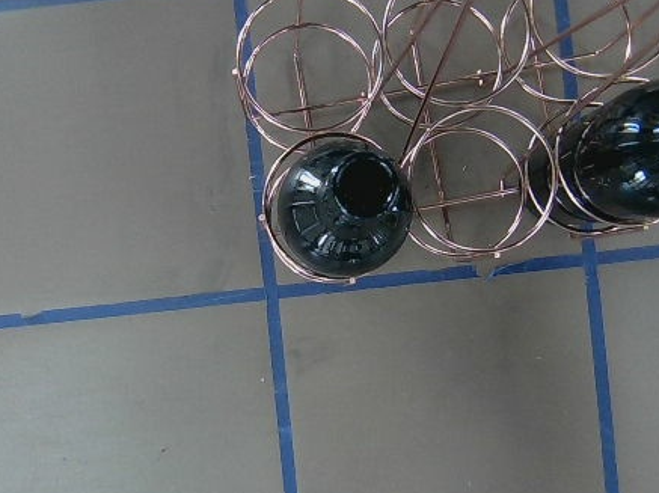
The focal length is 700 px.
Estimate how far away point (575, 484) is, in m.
0.519
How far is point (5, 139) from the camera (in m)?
0.526
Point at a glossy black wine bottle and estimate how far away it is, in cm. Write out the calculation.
Location: (653, 154)
Endpoints: (656, 80), (658, 217)
Apparent size = sqrt((658 - 656)^2 + (217 - 80)^2) = 137 px
Real size: about 7.1 cm
Depth = focal length * real size / apparent size = 700 * 7.1 / 137 = 36.3 cm
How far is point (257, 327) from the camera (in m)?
0.524
